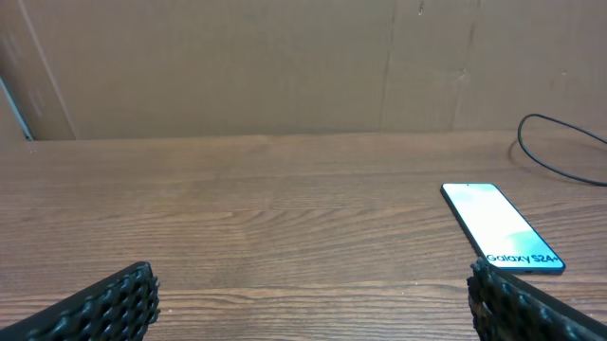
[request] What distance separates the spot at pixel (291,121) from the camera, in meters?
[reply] 0.612 meters, roughly.
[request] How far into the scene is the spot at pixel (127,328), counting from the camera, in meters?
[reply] That's 0.083 meters.
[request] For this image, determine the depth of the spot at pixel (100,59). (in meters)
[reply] That's 0.552 meters.
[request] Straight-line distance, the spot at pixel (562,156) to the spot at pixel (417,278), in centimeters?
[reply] About 41.2 centimeters, straight-line.
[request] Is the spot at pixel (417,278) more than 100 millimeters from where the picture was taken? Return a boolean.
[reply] True
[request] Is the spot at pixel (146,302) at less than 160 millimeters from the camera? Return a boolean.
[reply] True
